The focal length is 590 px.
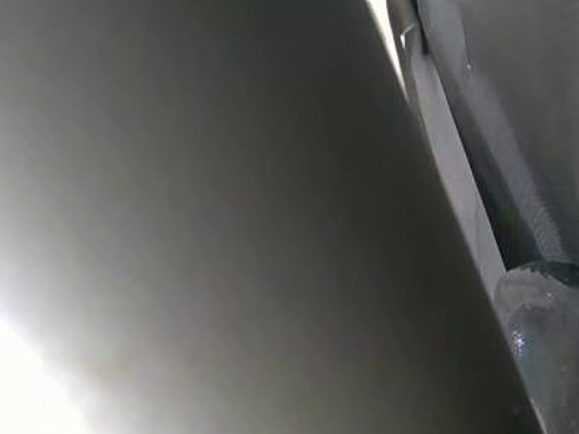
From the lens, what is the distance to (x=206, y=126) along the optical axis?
0.04 m

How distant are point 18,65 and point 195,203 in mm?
16

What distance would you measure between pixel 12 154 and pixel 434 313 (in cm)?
3.9

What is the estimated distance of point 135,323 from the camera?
0.05 meters

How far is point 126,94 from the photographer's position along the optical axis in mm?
43

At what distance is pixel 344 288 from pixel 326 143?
0.01 meters

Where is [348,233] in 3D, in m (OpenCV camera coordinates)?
(0.005, 0.001, 0.052)

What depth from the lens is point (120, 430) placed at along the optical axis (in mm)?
52

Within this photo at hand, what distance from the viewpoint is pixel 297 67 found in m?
0.05

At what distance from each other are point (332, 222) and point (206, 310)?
0.01 m

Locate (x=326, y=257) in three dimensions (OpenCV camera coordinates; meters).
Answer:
(0.003, 0.004, 0.051)

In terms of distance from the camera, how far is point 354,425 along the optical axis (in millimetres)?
54

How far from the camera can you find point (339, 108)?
0.167 feet

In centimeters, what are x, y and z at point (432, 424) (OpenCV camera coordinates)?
(1.4, 2.0, 5.6)

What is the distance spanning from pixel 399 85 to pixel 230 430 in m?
0.04

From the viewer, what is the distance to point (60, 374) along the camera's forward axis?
50 millimetres

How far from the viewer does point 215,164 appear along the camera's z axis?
4.7 cm
